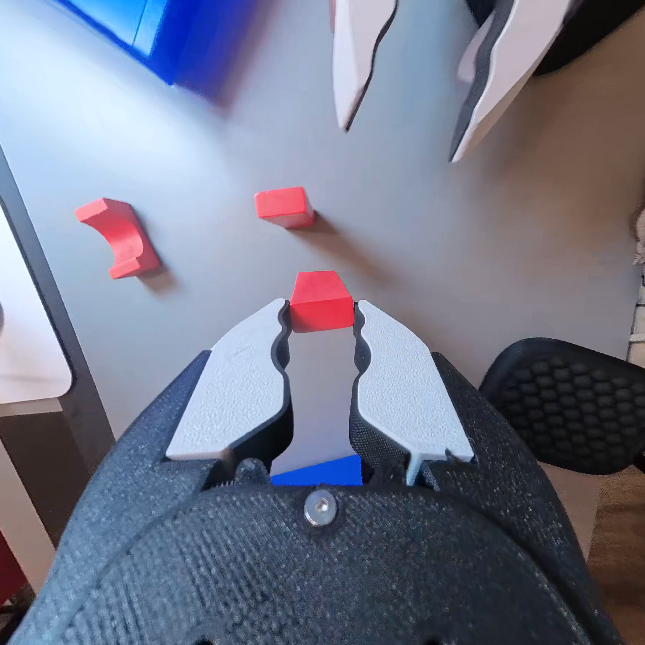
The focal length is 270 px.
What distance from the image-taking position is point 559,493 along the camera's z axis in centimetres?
31.8

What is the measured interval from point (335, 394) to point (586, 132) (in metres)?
0.318

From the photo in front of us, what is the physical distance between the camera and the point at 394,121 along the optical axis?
0.225 m

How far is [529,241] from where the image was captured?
0.247 metres

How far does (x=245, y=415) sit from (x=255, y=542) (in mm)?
30

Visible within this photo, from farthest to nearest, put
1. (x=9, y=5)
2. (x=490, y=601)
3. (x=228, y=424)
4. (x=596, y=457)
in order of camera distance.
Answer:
(x=596, y=457) → (x=9, y=5) → (x=228, y=424) → (x=490, y=601)

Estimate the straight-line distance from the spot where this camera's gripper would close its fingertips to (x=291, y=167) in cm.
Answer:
15.9

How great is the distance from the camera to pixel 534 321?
0.266m

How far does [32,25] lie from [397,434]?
1.280 feet

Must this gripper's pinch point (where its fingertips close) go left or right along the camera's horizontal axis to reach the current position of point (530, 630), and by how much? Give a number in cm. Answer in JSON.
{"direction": "right", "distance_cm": 2.9}

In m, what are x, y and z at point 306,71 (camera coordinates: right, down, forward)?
(-0.013, -0.202, 0.218)

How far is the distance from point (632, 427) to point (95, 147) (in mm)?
573

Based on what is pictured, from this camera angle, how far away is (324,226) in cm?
24.9

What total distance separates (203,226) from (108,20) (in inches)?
6.40

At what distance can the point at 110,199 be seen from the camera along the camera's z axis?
247 millimetres

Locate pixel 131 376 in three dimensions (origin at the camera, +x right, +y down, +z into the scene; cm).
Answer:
(-20.8, 5.9, 29.4)

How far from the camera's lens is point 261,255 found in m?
0.257

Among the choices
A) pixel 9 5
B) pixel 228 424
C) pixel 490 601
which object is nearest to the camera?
pixel 490 601

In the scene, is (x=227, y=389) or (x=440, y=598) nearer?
(x=440, y=598)

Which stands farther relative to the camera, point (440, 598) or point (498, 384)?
point (498, 384)

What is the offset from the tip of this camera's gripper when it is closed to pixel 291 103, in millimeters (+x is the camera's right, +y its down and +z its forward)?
(-25, -173, 80)

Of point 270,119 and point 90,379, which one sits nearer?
point 270,119

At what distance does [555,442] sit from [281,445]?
13.17 inches

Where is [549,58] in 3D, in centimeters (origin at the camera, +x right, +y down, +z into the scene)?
(16.8, -19.6, 20.1)

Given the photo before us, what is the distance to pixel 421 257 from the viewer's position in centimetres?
25.4

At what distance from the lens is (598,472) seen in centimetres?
28.5

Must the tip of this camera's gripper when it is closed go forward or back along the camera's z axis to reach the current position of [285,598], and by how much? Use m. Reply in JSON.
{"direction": "back", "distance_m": 0.105}
